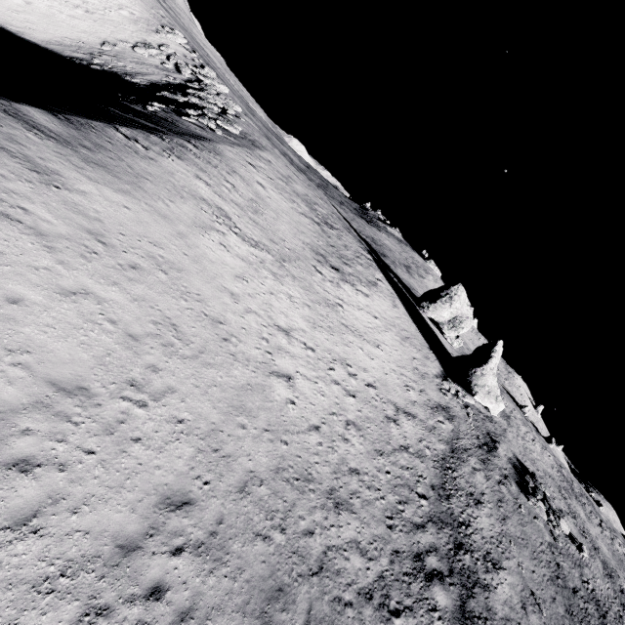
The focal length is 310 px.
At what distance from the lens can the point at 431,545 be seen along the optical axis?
16031mm

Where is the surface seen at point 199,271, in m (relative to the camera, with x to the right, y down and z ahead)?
(-5.37, -1.93, 14.88)

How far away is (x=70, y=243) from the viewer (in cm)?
1028

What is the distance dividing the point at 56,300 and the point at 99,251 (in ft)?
8.94

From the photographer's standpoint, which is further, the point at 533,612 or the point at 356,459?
the point at 533,612

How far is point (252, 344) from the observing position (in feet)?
50.0

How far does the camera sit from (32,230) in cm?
948

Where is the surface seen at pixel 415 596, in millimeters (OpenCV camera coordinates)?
(4386, 12078, 13305)

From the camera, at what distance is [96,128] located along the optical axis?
1489 cm

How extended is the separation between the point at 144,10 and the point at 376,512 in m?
69.2

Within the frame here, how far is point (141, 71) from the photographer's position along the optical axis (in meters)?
36.8

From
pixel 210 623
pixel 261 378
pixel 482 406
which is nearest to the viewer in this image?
pixel 210 623

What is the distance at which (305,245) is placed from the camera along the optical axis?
27016 mm

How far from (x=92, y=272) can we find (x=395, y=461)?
59.0 ft

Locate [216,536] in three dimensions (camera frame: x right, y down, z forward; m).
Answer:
(-2.75, 6.42, 8.95)

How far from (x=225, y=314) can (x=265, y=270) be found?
583 centimetres

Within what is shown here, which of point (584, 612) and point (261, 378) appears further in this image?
point (584, 612)

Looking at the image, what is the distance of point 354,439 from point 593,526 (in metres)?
35.5

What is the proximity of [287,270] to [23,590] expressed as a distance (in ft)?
61.3

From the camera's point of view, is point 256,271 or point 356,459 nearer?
point 356,459

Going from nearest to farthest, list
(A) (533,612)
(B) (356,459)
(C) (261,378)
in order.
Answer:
(C) (261,378), (B) (356,459), (A) (533,612)

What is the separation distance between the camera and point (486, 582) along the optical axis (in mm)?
16875

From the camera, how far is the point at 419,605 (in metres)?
13.1
